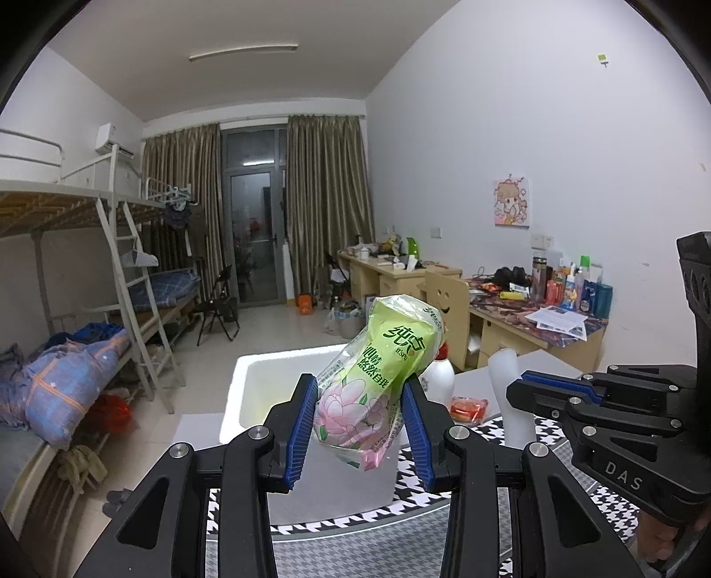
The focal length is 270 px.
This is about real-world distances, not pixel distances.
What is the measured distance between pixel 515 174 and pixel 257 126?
11.194ft

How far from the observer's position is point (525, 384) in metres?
0.134

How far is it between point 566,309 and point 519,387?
1.205 meters

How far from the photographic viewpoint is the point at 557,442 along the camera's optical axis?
335mm

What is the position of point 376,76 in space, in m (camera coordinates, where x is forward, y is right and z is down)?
(2.577, 0.243, -3.007)

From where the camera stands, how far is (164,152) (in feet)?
8.694

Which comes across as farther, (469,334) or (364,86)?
(364,86)

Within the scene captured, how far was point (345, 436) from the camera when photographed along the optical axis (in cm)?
10.2

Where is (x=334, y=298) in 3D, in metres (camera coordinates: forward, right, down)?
(3.199, -0.267, -0.136)

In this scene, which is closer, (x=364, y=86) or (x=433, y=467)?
(x=433, y=467)

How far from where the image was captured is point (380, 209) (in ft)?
11.329

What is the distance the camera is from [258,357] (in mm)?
356

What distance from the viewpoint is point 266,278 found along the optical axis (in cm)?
377.1

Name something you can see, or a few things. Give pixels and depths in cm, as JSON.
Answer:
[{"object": "green tissue pack", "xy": [378, 374], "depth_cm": 10.6}]

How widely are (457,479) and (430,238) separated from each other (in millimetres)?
2521

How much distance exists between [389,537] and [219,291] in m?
3.667

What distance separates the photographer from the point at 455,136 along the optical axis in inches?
68.47

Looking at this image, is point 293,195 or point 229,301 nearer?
point 229,301
